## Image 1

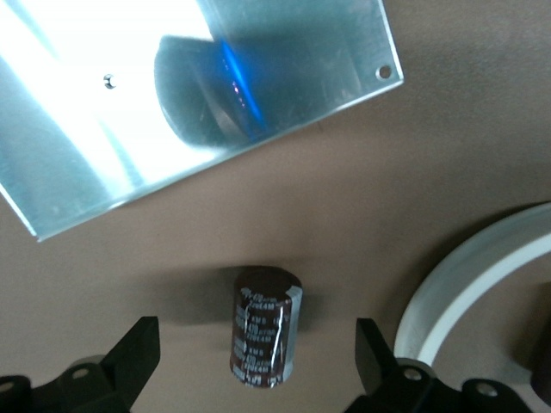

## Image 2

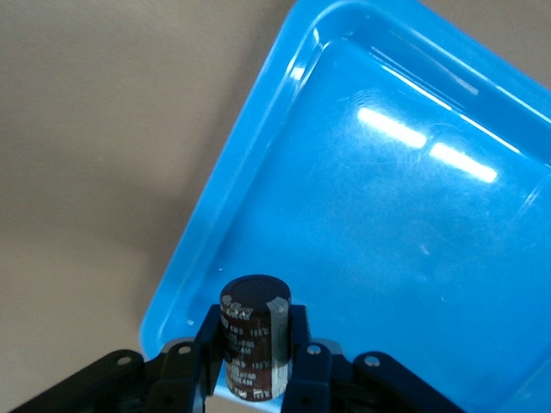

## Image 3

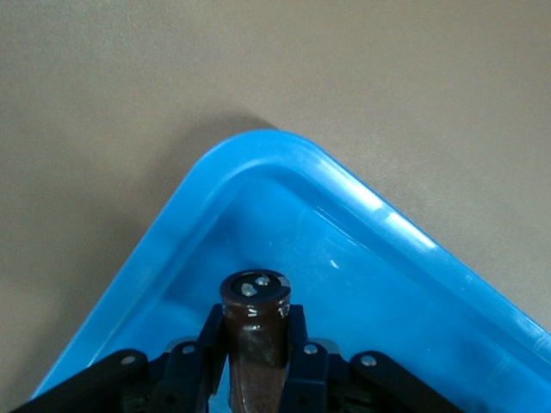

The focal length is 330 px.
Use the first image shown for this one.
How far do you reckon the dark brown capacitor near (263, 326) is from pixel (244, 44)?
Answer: 10.5 centimeters
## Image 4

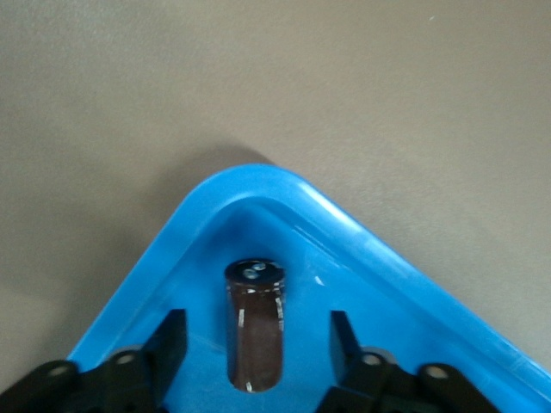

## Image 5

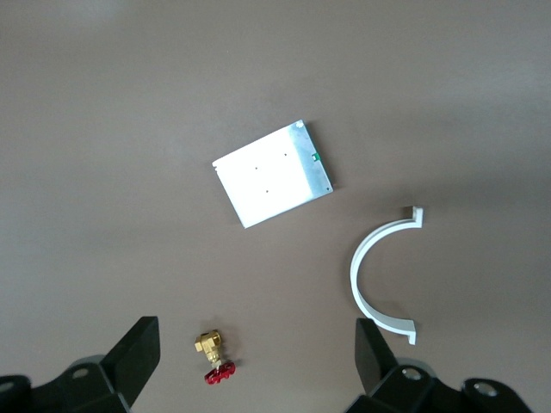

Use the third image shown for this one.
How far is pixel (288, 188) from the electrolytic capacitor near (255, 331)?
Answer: 6.7 centimeters
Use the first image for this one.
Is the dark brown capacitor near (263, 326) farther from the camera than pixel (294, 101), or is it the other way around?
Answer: the dark brown capacitor near (263, 326)
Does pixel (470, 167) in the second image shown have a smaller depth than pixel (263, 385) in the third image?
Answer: no
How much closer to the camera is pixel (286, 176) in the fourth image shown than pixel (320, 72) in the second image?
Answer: 5.8 centimeters
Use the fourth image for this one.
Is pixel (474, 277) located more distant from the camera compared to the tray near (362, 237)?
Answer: yes
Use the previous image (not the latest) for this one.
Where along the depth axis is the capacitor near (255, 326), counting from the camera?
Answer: 15.3 centimeters
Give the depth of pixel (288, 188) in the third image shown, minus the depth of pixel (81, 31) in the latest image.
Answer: -29.8 centimeters
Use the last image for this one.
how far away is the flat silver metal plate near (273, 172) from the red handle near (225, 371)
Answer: 33.0 centimeters
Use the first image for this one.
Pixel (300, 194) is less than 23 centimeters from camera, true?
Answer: yes
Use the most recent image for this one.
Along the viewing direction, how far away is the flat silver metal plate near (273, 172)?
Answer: 42.8 centimeters
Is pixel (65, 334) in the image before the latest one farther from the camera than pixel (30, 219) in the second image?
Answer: no
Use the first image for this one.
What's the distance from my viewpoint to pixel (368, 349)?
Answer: 12.7 centimeters
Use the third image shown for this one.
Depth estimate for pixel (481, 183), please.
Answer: 18.0 centimeters
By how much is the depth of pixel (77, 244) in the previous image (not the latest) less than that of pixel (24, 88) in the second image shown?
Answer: 2.8 centimeters
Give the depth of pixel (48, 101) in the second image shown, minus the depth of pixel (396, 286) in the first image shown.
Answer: 2.8 centimeters
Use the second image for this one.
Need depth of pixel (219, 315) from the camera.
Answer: 14.9 centimeters
